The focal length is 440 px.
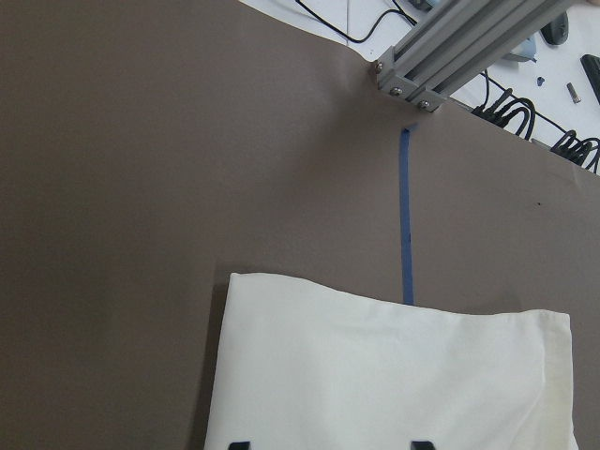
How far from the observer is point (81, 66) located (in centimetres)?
26.4

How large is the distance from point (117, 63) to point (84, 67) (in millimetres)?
20

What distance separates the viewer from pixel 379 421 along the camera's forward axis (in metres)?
0.287

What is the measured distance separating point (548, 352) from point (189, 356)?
1.077 feet

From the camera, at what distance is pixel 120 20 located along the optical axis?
288 millimetres

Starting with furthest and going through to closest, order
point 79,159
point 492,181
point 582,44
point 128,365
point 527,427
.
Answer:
point 582,44 > point 492,181 > point 527,427 > point 79,159 > point 128,365

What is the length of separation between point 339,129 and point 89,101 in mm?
184

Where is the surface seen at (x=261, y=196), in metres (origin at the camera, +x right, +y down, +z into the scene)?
(-0.027, -0.021, 0.298)

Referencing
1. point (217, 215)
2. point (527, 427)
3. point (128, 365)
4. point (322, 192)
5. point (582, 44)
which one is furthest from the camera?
point (582, 44)

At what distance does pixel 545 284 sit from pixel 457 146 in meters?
0.160

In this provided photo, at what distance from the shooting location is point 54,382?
0.207 m

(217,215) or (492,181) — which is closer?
(217,215)

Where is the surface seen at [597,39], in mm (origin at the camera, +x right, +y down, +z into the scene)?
(685, -433, 997)

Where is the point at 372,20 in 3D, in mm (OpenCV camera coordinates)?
(100, -288, 604)

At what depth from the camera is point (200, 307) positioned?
0.253m

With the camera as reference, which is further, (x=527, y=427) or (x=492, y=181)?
(x=492, y=181)

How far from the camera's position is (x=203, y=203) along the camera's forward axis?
0.903 feet

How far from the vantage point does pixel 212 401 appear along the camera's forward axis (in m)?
0.239

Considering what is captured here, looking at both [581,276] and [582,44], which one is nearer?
[581,276]

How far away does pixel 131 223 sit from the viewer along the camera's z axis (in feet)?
0.817

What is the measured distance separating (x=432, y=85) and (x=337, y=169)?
12.1 centimetres

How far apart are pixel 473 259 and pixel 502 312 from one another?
0.052m

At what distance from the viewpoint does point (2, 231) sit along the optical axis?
217 mm
